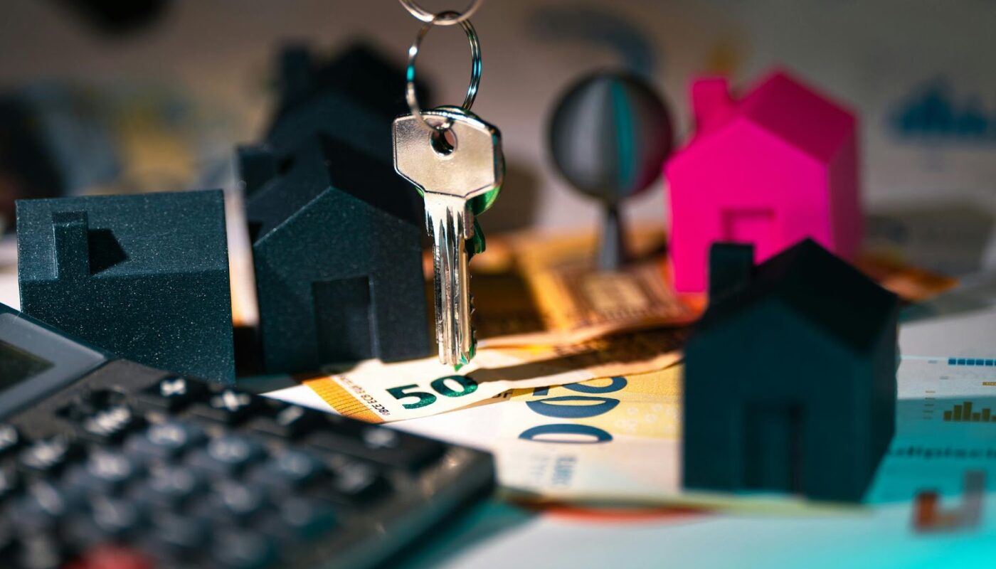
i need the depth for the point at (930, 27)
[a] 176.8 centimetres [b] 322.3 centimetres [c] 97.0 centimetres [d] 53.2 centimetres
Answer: [d]
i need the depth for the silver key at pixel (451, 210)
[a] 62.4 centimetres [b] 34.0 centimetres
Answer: [b]
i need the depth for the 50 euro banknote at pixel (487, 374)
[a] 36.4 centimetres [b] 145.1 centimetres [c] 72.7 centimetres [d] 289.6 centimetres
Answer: [a]
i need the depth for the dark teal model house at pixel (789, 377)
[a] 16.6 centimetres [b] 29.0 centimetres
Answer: [b]
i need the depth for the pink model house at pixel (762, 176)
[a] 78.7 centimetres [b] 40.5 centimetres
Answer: [b]
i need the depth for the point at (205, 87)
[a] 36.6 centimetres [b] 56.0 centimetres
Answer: [b]
